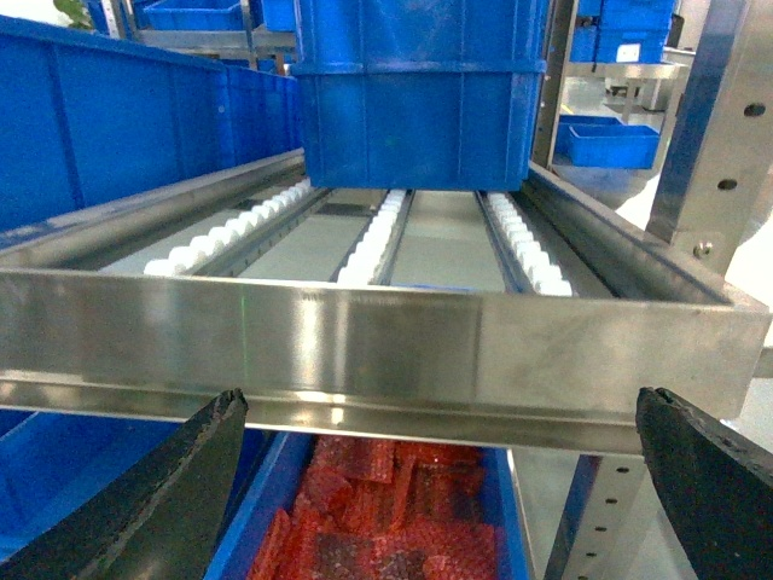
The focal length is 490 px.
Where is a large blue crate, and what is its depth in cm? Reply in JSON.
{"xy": [419, 91], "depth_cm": 66.5}
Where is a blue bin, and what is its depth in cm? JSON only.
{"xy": [272, 492], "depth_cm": 68.2}
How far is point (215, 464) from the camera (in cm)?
8.6
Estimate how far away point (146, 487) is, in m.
0.07
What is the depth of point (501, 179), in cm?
69.7
